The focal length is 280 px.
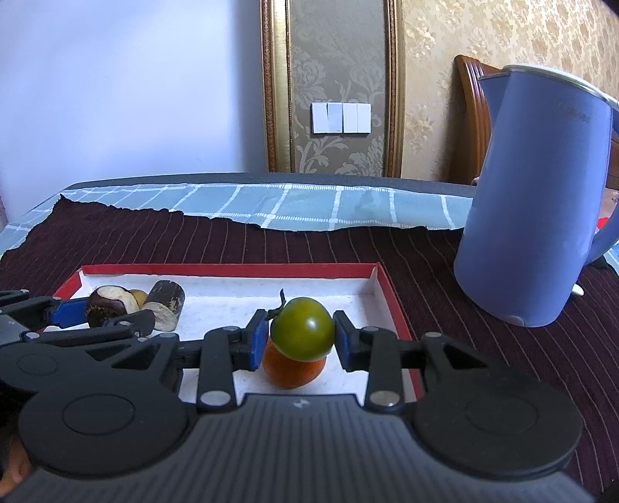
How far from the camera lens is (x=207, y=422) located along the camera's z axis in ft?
0.157

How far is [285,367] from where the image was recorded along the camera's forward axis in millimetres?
167

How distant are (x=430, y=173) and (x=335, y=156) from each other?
36.6 cm

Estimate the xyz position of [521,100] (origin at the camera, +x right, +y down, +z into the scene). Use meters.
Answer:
(0.176, -0.115, 0.157)

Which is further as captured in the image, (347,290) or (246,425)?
(347,290)

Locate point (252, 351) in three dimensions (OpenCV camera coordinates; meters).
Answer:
(-0.016, 0.036, 0.093)

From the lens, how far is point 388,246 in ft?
1.078

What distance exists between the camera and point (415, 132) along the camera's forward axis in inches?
32.90

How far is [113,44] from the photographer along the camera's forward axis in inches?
24.19

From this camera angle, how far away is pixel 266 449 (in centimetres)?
4.2

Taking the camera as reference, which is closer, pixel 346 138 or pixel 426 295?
pixel 426 295

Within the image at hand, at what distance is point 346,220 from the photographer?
40.0cm

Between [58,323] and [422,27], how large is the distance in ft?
3.482

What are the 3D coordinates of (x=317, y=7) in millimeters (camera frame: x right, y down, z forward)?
(45, -648, 588)

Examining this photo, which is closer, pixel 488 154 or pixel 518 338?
pixel 518 338

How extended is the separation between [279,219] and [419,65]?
740 mm

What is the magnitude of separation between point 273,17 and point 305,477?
2.727ft

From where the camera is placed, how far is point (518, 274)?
19.8cm

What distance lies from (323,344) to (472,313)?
0.610 feet

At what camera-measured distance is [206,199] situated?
0.474m

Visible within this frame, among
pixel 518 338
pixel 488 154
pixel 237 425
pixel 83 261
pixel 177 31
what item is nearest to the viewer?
pixel 237 425

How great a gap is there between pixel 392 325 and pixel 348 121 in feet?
2.258

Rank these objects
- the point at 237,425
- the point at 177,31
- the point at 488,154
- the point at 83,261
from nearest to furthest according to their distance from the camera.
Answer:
the point at 237,425
the point at 488,154
the point at 83,261
the point at 177,31
